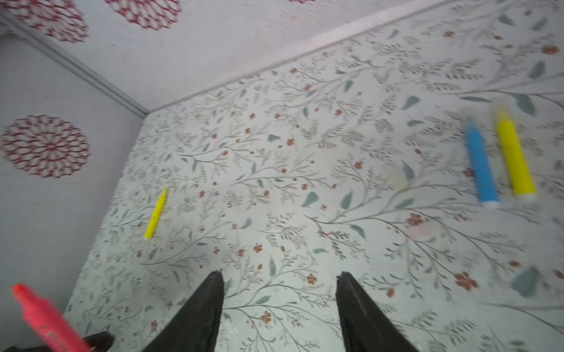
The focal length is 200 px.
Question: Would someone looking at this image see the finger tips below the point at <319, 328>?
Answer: No

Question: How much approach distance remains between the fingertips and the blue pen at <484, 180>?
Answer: Approximately 14.5 centimeters

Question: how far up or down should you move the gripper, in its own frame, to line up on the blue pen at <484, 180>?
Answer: Down: 3.0 centimeters

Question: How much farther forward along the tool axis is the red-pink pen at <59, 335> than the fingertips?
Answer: Approximately 3.4 centimeters

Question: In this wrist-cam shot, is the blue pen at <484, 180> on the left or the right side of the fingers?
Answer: Right

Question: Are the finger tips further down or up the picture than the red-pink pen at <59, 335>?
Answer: Up

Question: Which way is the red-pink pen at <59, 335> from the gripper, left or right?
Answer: Left

